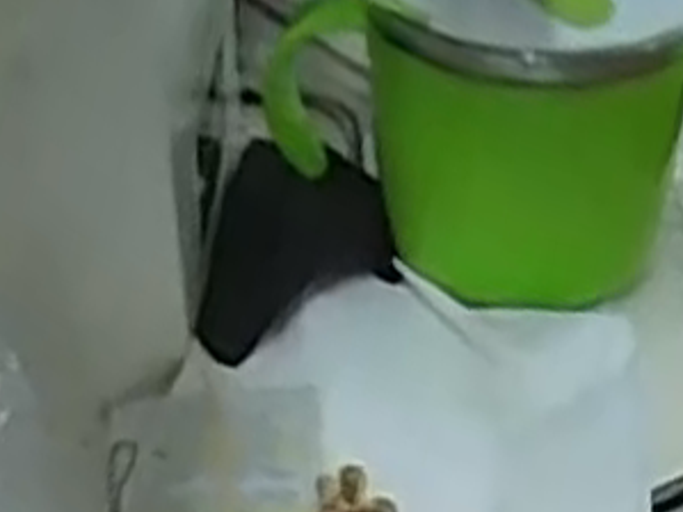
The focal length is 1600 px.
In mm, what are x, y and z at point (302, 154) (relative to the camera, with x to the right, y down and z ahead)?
(-10, -26, 417)

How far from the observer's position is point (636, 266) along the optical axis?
0.401 metres

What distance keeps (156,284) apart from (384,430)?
0.197 feet

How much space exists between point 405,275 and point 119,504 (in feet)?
0.329

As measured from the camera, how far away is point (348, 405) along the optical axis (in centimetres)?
36.4

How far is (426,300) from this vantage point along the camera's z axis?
39.2 cm

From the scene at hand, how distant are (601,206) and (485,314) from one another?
0.128ft

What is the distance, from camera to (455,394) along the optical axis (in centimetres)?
36.5

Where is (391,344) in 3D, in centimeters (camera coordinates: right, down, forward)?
(1.2, 2.1, 38.4)

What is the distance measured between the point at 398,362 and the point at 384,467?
3.4cm

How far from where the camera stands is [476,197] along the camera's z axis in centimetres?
38.1

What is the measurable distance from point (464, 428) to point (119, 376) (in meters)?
0.077

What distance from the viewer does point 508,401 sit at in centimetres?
35.8

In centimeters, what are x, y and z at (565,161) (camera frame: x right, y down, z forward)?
(5.2, -2.2, 37.2)

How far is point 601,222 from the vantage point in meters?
0.388

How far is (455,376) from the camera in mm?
369

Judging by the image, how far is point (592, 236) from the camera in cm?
39.0

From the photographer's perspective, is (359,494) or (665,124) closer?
(359,494)

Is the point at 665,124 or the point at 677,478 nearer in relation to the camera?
the point at 677,478

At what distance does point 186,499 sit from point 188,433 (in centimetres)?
2.1
